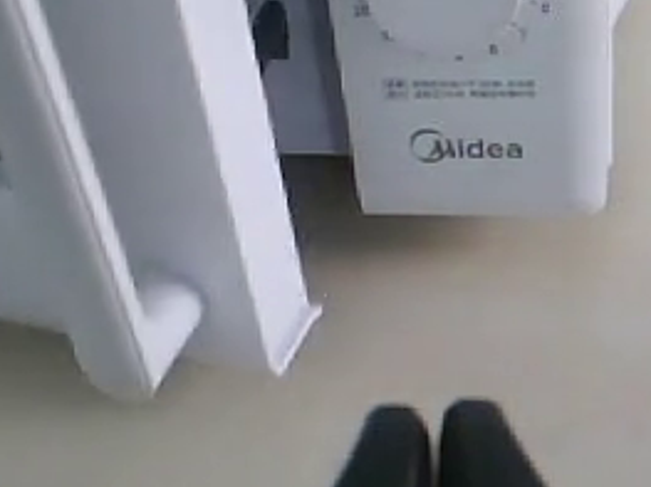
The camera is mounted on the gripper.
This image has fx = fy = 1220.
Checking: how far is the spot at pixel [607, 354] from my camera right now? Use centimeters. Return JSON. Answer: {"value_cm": 36.4}
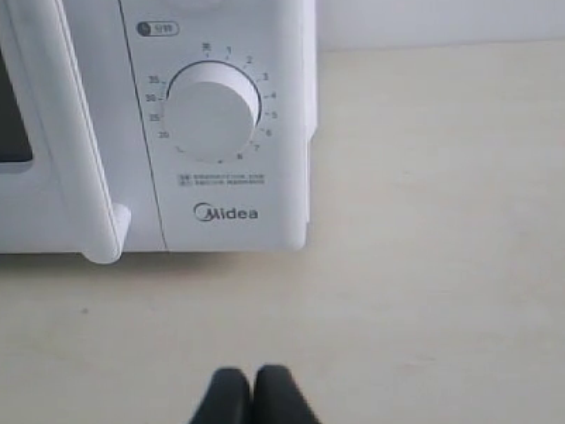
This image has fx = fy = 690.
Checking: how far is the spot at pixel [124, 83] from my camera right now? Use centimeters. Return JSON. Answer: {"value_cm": 33.4}
